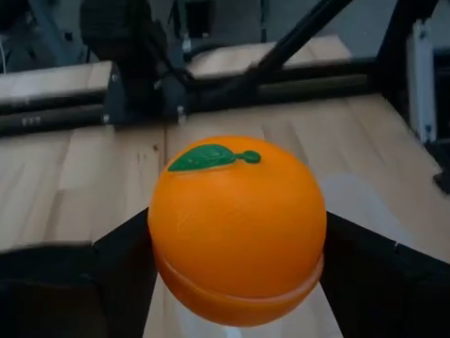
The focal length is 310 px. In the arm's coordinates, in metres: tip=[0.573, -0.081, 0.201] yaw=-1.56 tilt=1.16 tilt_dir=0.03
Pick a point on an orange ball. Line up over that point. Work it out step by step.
Orange ball: pixel (238, 216)
Going straight down, the gripper lands at: (235, 224)
Error right in the image ≈ 0.000 m
Error up in the image ≈ -0.020 m (as if seen from straight overhead; perspective puts the point's pixel above the landing spot)
Image right, in the arm's axes = (cos(yaw), sin(yaw)) = (cos(-1.56), sin(-1.56)) = (0.011, -1.000)
Image up, in the arm's axes = (-sin(yaw), cos(yaw)) = (1.000, 0.011)
Move = error right × image right + error up × image up = 0.000 × (0.011, -1.000) + (-0.020) × (1.000, 0.011) = (-0.020, 0.000) m
Goal = tip + move = (0.573, -0.081) + (-0.020, 0.000) = (0.553, -0.081) m
Distance to move = √((-0.020)² + 0.000²) = 0.02000 m
Already lined up (within 0.02 m)? 0.02000 ≥ 0.02, so no
